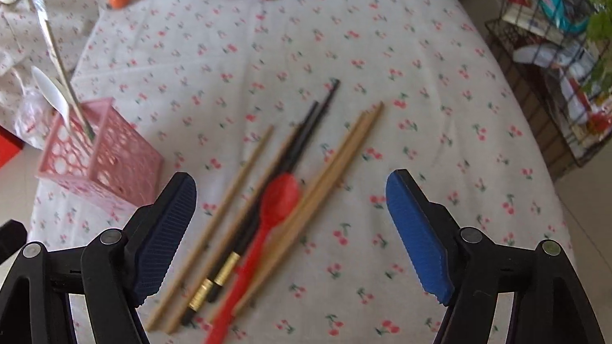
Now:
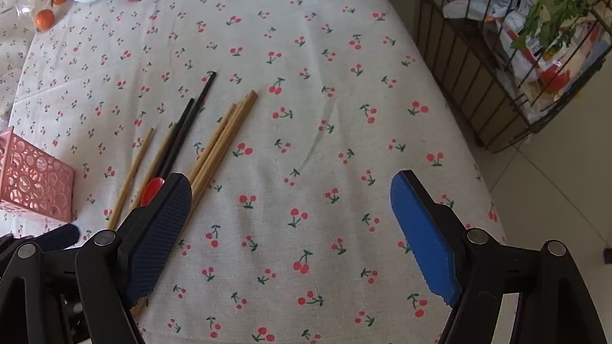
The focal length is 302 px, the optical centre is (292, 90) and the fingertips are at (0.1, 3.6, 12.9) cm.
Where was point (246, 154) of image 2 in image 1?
[376, 159]
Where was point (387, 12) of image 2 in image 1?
[485, 50]
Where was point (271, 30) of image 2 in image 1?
[389, 50]
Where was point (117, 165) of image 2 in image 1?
[224, 158]
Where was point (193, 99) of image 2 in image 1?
[317, 102]
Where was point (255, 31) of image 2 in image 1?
[374, 48]
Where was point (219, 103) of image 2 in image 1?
[345, 109]
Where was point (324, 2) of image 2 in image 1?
[434, 32]
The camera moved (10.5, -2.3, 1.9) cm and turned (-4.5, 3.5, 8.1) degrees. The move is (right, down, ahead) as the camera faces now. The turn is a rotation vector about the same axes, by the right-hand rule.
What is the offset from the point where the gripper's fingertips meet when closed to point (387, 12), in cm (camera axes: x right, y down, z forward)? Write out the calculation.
Same point in image 1: (485, 50)
Lens distortion: too large to triangulate
Depth ≈ 29.6 cm
Right of the camera ≈ 9.9 cm
Down from the camera ≈ -8.1 cm
From the fingertips = (right, down, depth) − fingertips = (9.9, -8.1, 29.6) − (0.1, 3.6, 12.9) = (9.8, -11.7, 16.7) cm
Between the fingers? no
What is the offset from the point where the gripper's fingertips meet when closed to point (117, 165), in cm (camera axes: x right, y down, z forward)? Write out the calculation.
Same point in image 1: (224, 158)
Lens distortion: too large to triangulate
Depth ≈ 26.5 cm
Right of the camera ≈ -18.0 cm
Down from the camera ≈ 7.8 cm
From the fingertips = (right, down, depth) − fingertips = (-18.0, 7.8, 26.5) − (0.1, 3.6, 12.9) = (-18.1, 4.2, 13.6) cm
Between the fingers? no
